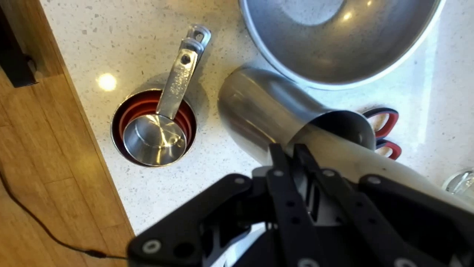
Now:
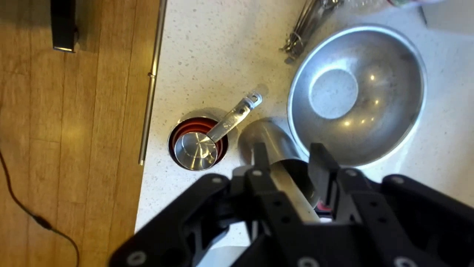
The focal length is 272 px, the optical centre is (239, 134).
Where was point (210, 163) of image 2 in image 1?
[181, 147]
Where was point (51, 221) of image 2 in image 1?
[103, 249]
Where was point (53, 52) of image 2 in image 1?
[20, 91]
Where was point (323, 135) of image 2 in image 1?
[319, 49]
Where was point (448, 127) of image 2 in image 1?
out of view
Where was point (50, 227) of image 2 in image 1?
[104, 255]
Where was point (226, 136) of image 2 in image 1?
[185, 105]
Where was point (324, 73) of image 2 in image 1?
out of view
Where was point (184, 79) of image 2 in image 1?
[101, 52]
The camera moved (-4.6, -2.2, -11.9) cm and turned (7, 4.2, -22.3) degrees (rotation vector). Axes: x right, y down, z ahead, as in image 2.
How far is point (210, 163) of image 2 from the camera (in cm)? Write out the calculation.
Same point in image 1: (181, 147)
Lens distortion: small
With the camera's turn undone = (181, 147) rotated by (-7, -4.2, 22.3) degrees = (153, 153)
Shift in x = 153 - 210 = -57 px
Pixels from centre = 153 - 239 = -86 px
Depth = (focal length * move right - pixels from centre * move ahead) / shift = (272 * (-4.6) - (-86) * (-11.9)) / (-57) = (-1251.2 - 1023.4) / (-57) = -2274.6 / (-57) = 39.9 cm
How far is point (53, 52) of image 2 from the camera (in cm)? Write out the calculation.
Same point in image 1: (20, 91)
Lens distortion: small
With the camera's turn undone = (20, 91) rotated by (-7, -4.2, 22.3) degrees = (21, 37)
Shift in x = 21 - 53 = -32 px
Pixels from centre = 21 - 239 = -218 px
Depth = (focal length * move right - pixels from centre * move ahead) / shift = (272 * (-4.6) - (-218) * (-11.9)) / (-32) = (-1251.2 - 2594.2) / (-32) = -3845.4 / (-32) = 120.2 cm
